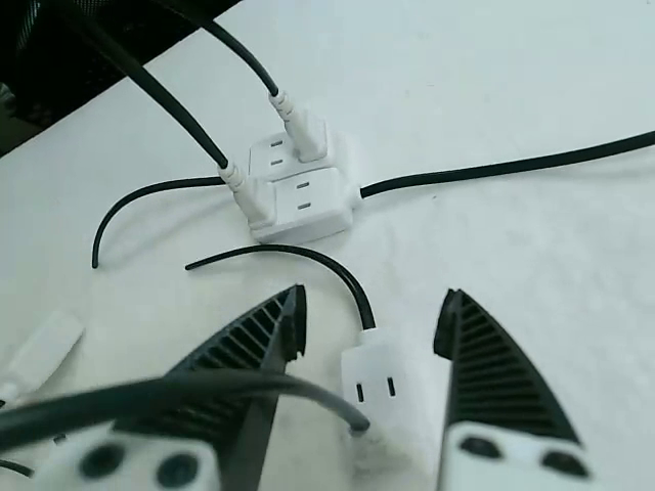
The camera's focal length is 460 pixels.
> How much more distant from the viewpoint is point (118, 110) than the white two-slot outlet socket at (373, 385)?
182 millimetres
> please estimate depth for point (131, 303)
271 millimetres
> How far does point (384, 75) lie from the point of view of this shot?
268 millimetres
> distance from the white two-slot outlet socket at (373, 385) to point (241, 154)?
170 millimetres
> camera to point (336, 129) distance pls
263 millimetres
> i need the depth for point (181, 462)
72 millimetres
